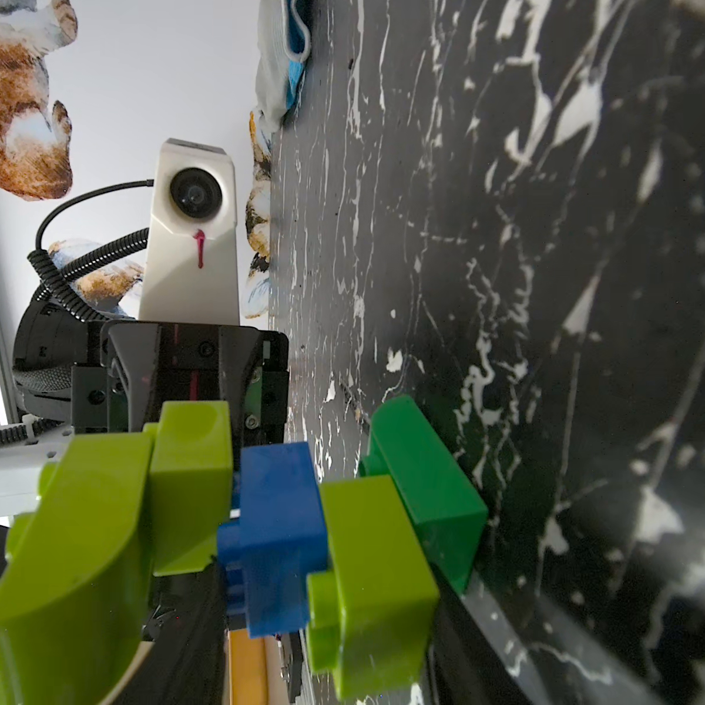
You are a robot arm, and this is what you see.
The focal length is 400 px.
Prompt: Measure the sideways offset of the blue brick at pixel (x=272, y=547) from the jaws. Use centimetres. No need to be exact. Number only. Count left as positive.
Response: +1

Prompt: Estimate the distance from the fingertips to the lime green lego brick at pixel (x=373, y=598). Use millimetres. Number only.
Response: 30

